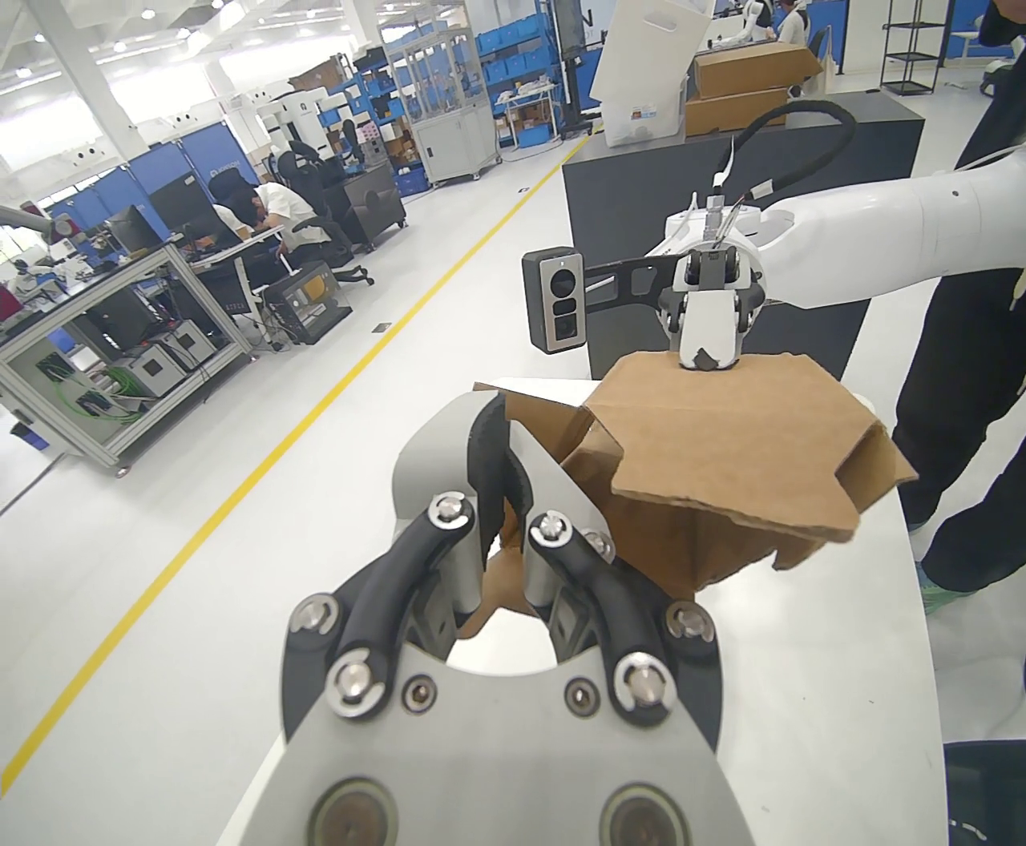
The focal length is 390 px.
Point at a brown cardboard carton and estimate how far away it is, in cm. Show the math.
Pixel: (760, 66)
Edges: (696, 75), (816, 58)
Size in pixels = sqrt((816 - 696)^2 + (75 - 58)^2) = 121 px
Physical size ≈ 23.3 cm
Distance = focal length * physical size / size in pixels = 390 * 23.3 / 121 = 75.1 cm
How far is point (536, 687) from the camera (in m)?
0.06
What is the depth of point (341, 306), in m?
2.96
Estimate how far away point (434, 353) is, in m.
2.19
